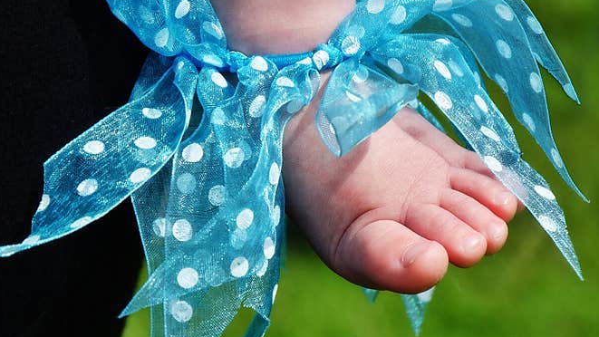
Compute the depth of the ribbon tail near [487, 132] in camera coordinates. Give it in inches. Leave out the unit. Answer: 15.0
